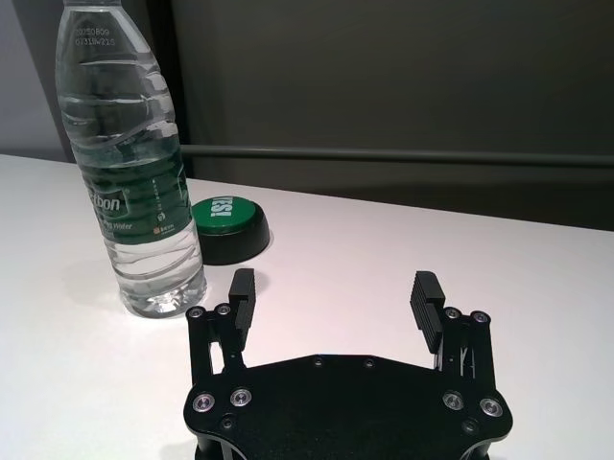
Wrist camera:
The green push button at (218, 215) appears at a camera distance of 33.1 centimetres.
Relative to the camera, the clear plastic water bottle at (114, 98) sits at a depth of 19.5 centimetres.
